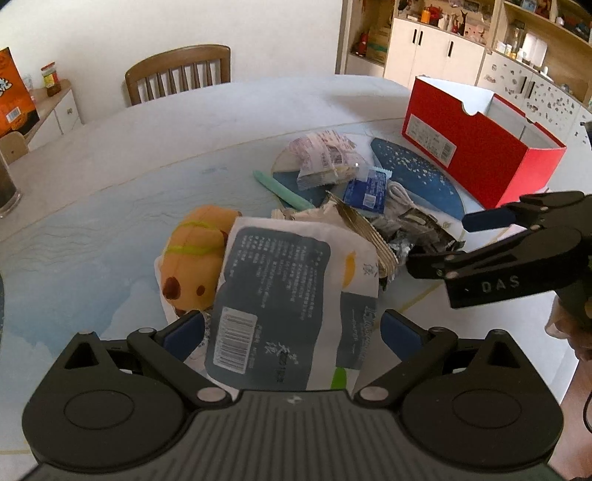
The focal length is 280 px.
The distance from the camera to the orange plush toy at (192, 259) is 16.3 cm.
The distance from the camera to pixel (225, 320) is 14.3 cm.
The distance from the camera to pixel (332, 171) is 28.4 cm.
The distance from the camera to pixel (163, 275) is 16.1 cm.
